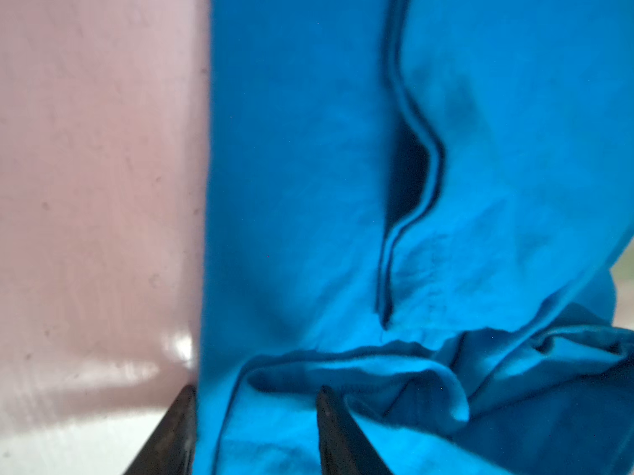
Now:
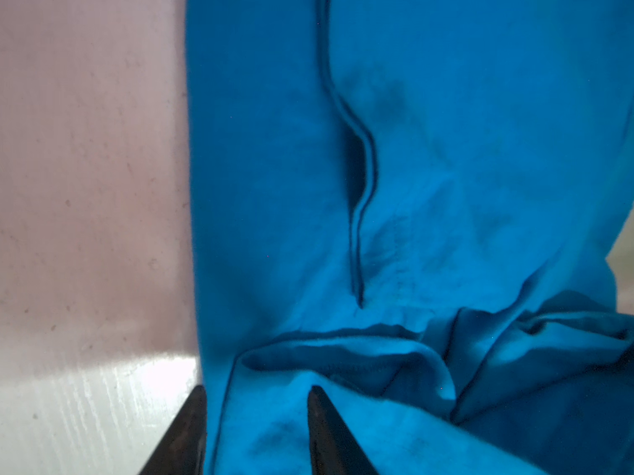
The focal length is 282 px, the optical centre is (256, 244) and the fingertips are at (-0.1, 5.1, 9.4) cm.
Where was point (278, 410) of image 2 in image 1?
[285, 433]
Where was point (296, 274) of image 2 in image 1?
[317, 291]
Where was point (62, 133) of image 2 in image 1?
[38, 113]
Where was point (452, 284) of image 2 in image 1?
[481, 306]
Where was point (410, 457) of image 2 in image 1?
out of view
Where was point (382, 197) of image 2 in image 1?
[436, 215]
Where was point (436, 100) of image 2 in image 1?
[502, 103]
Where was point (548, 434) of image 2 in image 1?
[540, 444]
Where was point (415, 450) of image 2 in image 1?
[423, 470]
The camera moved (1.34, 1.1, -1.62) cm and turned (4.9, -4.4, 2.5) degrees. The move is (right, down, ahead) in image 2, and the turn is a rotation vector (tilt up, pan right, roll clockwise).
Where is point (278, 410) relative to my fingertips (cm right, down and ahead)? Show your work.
Match in image 1: (285, 433)
Lens distortion: small
Corrected for the turn = (285, 433) rotated by (-4.9, 4.4, -2.5) degrees = (319, 471)
Shift in y = 471 − 410 = 61 px
Pixels from centre = 471 − 244 = 227 px
Depth = (focal length × move down − pixels from centre × move ahead) ÷ shift = (282 × 1.1 − 227 × (-1.62)) ÷ 61 = (310.2 − (-367.74)) ÷ 61 = 677.94 ÷ 61 = 11.1 cm
Right of the camera ≈ 0.8 cm
Down from the camera ≈ 6.1 cm
Offset = (right, down, depth) − fingertips = (0.8, 6.1, 11.1) − (-0.1, 5.1, 9.4) = (0.9, 1.0, 1.7) cm
Between the fingers? maybe
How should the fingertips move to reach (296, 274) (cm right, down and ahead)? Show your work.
Match in image 1: (317, 291)
Lens distortion: small
Corrected for the turn = (317, 291) rotated by (-4.9, 4.4, -2.5) degrees = (344, 314)
Shift in x = 344 − 296 = 48 px
Pixels from centre = 344 − 256 = 88 px
Depth = (focal length × move right − pixels from centre × move ahead) ÷ shift = (282 × 1.34 − 88 × (-1.62)) ÷ 48 = (377.88 − (-142.56)) ÷ 48 = 520.44 ÷ 48 = 10.8 cm
Right of the camera = (x − centre x) × depth ÷ focal length = (296 − 256) × 10.8 ÷ 282 = 1.5 cm
Down from the camera = (y − centre y) × depth ÷ focal length = (274 − 244) × 10.8 ÷ 282 = 1.1 cm
Offset = (right, down, depth) − fingertips = (1.5, 1.1, 10.8) − (-0.1, 5.1, 9.4) = (1.6, -4.0, 1.4) cm
Between the fingers? no
